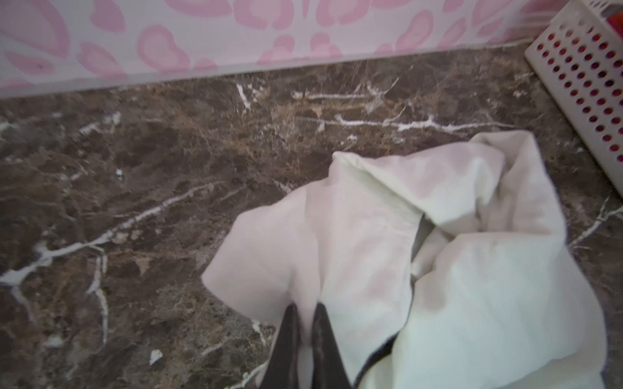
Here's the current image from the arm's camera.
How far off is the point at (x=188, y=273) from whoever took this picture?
207 mm

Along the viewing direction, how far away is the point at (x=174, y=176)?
239 mm

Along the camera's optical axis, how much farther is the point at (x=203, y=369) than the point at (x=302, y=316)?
85 mm

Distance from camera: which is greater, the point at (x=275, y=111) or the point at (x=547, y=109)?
The point at (x=547, y=109)

